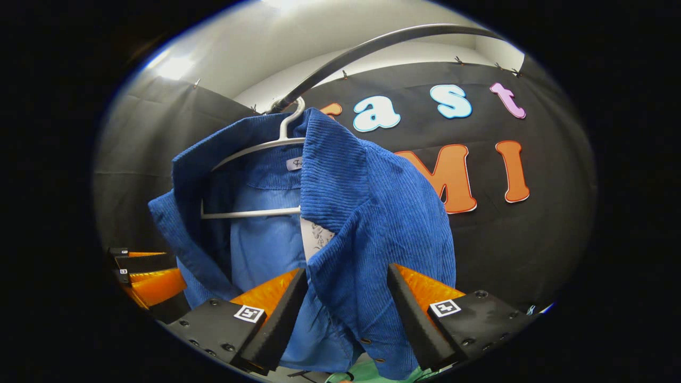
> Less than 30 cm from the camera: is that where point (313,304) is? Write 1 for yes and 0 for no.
1
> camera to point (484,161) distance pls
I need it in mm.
Depth: 534 mm.
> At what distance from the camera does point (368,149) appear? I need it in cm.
Estimated at 19.8 cm.
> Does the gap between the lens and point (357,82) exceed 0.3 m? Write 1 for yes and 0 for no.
1
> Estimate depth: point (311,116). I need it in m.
Close to 0.172 m.
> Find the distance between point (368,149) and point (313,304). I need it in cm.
It comes to 25.1 cm.
